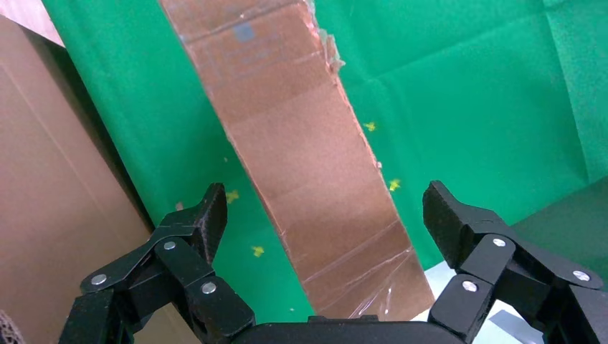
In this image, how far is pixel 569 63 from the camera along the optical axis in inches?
16.98

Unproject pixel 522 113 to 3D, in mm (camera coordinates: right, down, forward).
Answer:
(300, -86, 427)

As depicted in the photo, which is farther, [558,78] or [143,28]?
[558,78]

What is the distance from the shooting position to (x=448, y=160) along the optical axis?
0.414m

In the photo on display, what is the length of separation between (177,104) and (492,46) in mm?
396

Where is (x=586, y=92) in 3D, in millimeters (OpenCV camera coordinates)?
(406, -121, 446)

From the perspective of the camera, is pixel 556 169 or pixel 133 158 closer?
pixel 133 158

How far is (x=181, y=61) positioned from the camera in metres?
0.323

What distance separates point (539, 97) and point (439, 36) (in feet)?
0.588

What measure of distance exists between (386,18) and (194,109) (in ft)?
0.799

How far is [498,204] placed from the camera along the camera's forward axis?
1.460 feet

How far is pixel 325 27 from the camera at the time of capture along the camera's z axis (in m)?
0.352

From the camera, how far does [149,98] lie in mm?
324

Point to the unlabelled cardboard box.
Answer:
(308, 158)

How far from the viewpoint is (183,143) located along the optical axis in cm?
34.0

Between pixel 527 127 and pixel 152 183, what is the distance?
0.493 meters

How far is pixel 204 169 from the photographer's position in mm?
350

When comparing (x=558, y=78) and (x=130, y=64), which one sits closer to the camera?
(x=130, y=64)
